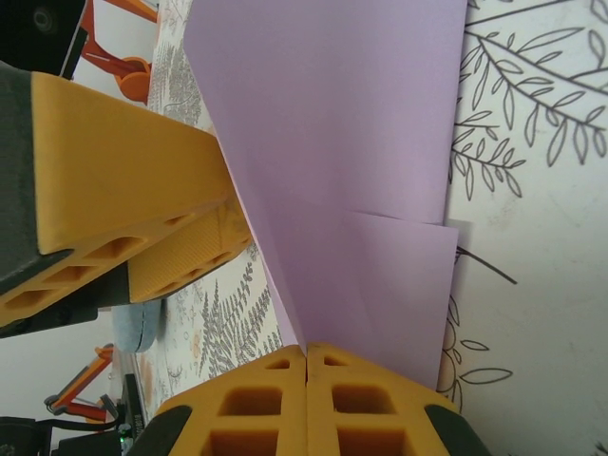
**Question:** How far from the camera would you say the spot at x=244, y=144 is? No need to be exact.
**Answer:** Approx. 10 cm

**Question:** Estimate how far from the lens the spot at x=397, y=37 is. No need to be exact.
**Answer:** Approx. 9 cm

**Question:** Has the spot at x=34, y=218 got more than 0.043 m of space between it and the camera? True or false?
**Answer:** True

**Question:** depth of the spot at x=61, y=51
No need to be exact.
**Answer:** Approx. 14 cm

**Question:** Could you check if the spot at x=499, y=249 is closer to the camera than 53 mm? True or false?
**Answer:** False

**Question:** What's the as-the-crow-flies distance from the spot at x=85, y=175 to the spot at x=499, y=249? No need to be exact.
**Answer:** Approx. 8 cm

